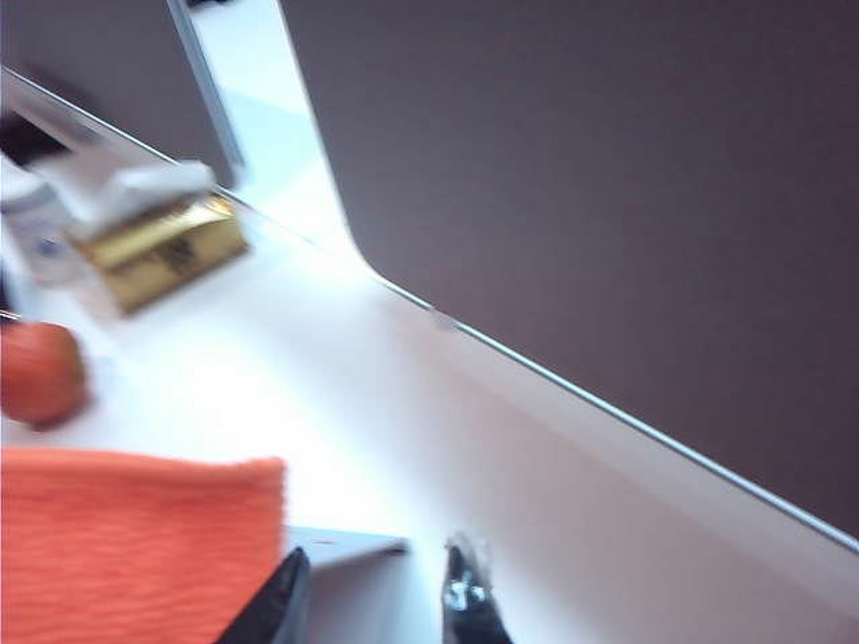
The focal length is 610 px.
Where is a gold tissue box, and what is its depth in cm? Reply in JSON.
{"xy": [168, 247], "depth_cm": 55.2}
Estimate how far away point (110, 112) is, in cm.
85.4
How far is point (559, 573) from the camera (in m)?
0.323
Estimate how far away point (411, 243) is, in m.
0.440
